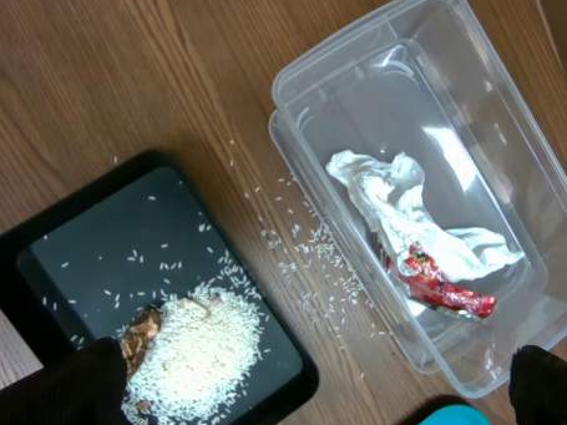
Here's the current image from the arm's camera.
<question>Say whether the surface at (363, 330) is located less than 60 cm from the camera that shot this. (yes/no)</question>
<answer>yes</answer>
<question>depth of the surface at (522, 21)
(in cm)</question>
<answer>44.8 cm</answer>
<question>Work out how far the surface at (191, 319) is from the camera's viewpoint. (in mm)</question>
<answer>398 mm</answer>
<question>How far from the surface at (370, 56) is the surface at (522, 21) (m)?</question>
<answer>0.200 m</answer>
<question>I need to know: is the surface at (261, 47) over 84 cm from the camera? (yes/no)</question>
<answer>no</answer>
